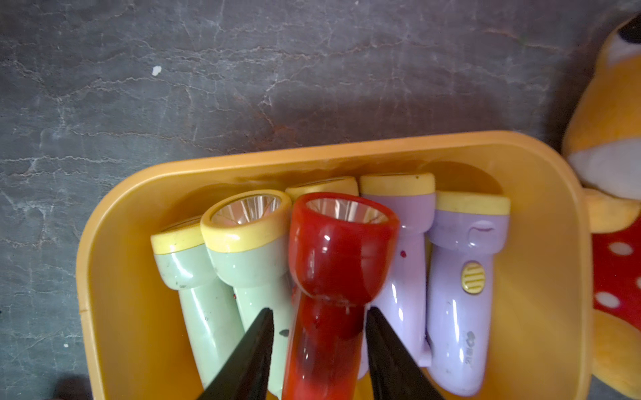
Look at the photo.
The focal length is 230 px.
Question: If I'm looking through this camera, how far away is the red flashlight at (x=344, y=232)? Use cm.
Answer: Roughly 7.9cm from the viewpoint.

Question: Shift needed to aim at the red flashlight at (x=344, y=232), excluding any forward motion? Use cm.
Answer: 0.9cm to the right and 4.2cm up.

